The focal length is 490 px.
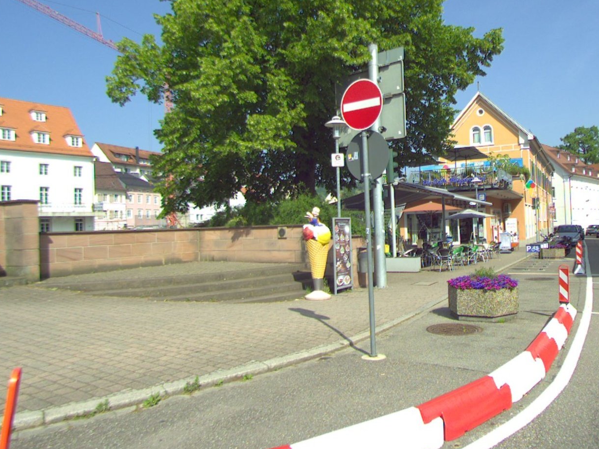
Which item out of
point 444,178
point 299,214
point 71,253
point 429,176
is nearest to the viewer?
point 71,253

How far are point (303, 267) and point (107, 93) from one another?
7.51m

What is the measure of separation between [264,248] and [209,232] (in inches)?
82.0

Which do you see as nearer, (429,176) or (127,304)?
(127,304)

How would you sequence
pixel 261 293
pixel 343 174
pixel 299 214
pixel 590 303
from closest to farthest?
pixel 590 303 < pixel 261 293 < pixel 299 214 < pixel 343 174

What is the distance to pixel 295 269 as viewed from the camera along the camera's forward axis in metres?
12.2

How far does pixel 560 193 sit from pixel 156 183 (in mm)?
67866

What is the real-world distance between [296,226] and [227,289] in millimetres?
2962

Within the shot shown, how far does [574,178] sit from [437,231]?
50773mm

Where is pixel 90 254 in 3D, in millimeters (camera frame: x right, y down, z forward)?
(-4892, 675, 12165)

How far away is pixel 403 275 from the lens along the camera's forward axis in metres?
15.8

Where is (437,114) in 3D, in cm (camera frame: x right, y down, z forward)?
(523, -402, 1786)

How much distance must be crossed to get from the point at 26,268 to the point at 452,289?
834 centimetres

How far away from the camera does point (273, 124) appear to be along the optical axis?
468 inches

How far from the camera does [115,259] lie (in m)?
12.7

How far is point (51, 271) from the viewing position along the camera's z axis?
11.5 m

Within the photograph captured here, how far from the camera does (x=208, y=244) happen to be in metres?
14.4

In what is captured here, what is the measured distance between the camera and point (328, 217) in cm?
1284

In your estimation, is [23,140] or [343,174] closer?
[343,174]

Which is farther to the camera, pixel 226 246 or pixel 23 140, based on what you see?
pixel 23 140

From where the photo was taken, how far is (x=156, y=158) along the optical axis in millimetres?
17406

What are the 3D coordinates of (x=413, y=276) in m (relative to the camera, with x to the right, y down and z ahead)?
(3.61, 1.59, 15.13)

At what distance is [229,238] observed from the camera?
1401 centimetres
